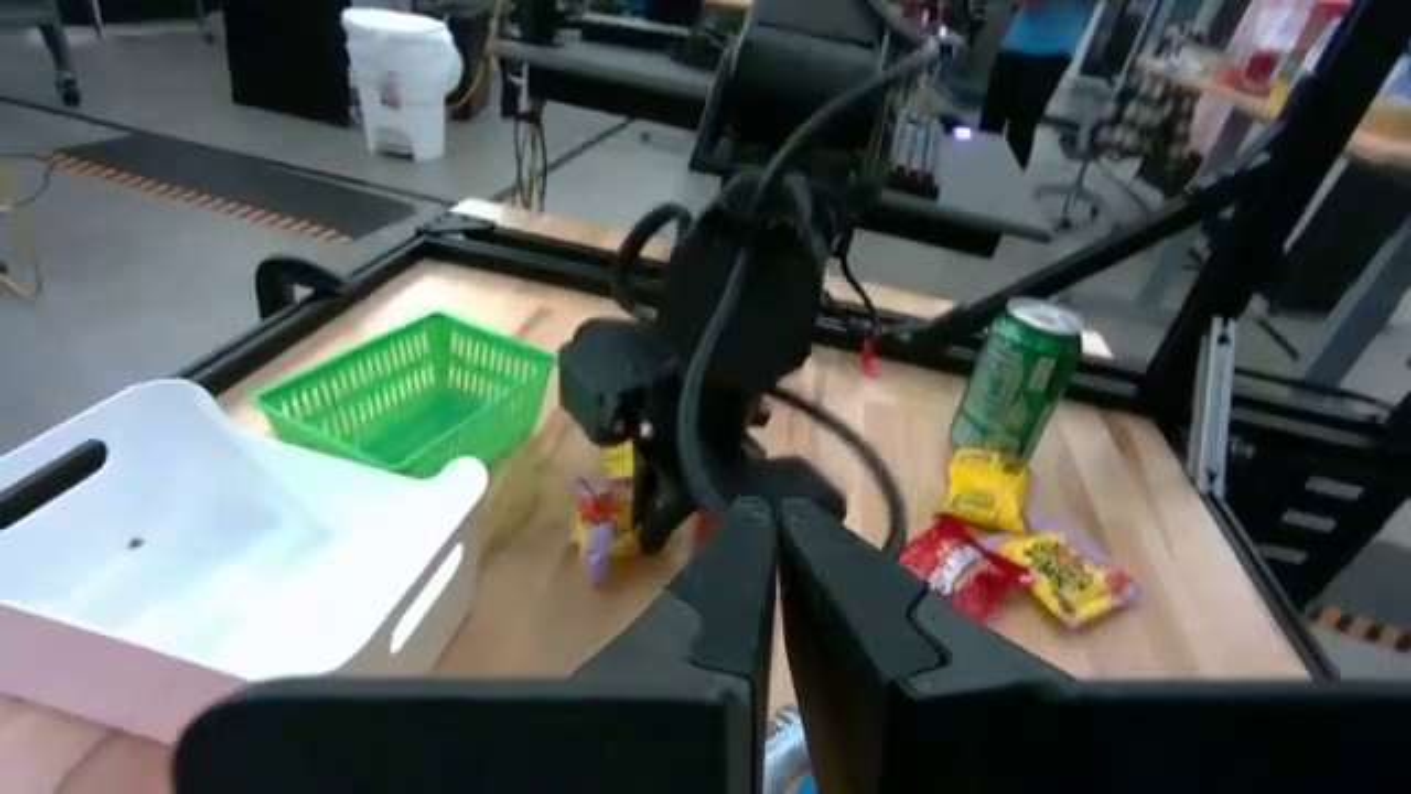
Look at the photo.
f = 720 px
Prompt: Hooking the yellow packet located at [986, 484] and towing it leftward across the picture would take it which way, away from the centre or toward the centre?
A. away from the centre
B. toward the centre
Response: B

Prompt: Imagine arms parked at each side of the frame. Which arm, right or left, would need to stretch less to reach the red packet located at [962, 570]?
A. left
B. right
Response: B

Prompt: Is the claim 'the yellow packet located at [986, 484] is not on the left side of the photo' correct?
A. no
B. yes
Response: B

